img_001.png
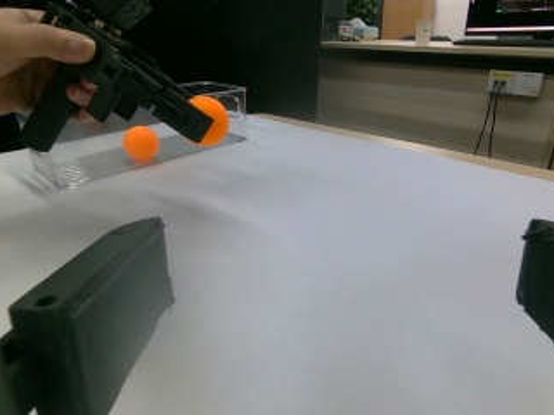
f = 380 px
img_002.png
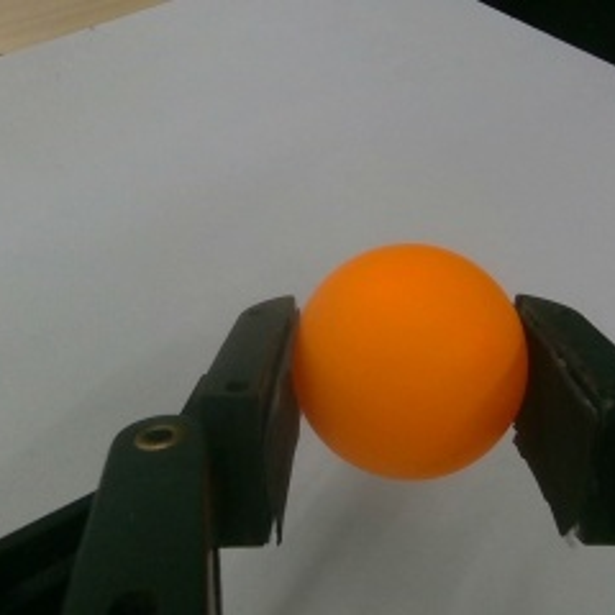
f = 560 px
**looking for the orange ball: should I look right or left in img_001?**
Left.

